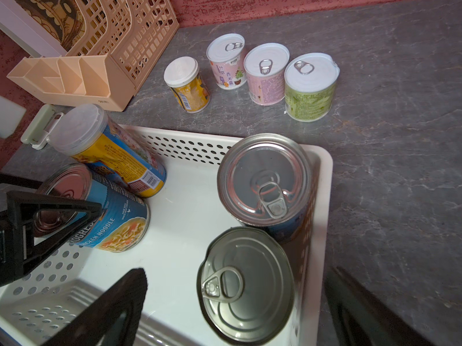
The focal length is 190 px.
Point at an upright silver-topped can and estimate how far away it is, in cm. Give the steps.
Position in the image: (247, 285)
Edges: (197, 285), (294, 285)
Span in pixels = 294 - 197 = 97 px
Real span: about 7.4 cm
Depth = focal length * real span / span in pixels = 190 * 7.4 / 97 = 14.5 cm
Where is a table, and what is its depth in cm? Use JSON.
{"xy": [408, 150], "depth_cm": 26.1}
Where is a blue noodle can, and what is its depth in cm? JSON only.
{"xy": [114, 218], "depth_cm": 24.3}
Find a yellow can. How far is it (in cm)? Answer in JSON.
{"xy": [114, 152], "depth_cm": 24.5}
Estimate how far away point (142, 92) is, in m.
0.48
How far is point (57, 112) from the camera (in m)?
0.54
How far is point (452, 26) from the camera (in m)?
0.33
